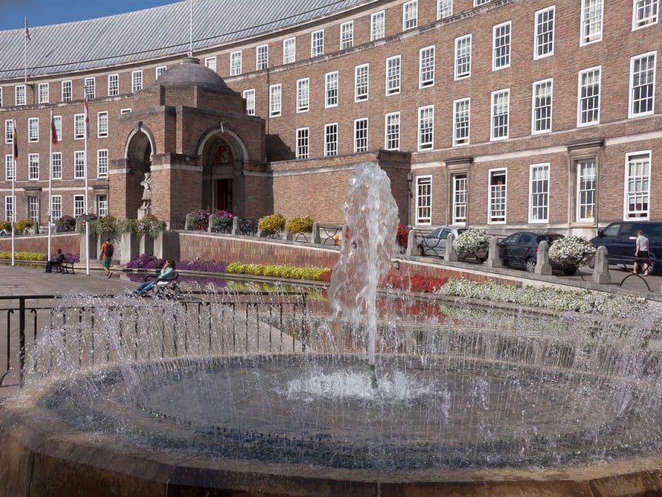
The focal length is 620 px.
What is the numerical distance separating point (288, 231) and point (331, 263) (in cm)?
470

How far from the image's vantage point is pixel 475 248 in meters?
24.1

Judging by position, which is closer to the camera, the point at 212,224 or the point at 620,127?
the point at 620,127

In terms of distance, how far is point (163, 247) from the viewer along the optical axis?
35.8m

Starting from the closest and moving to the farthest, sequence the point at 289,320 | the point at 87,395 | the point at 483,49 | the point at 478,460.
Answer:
the point at 478,460
the point at 87,395
the point at 289,320
the point at 483,49

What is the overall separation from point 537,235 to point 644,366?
1375 cm

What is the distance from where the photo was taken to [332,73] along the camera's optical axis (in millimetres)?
44312

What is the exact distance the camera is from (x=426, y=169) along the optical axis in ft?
122

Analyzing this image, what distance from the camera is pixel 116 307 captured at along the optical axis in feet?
30.7

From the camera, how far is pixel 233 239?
110ft

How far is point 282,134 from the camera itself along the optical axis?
4894 cm

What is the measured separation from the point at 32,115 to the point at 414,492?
220 feet

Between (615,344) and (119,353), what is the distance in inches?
411

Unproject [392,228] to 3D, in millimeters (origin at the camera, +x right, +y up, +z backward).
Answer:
(863, 283, -8797)

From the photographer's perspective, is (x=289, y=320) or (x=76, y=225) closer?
(x=289, y=320)

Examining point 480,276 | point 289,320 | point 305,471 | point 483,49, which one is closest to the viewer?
point 305,471

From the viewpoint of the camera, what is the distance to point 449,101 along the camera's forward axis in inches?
1425

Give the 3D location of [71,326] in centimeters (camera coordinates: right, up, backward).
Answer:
(-474, -141, -1136)

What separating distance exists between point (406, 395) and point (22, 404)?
140 inches

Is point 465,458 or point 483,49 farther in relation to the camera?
point 483,49

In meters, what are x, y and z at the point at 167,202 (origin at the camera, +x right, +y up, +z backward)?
(-10.09, 2.81, -38.53)

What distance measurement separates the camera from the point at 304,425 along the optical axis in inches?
205

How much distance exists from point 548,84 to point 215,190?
975 inches
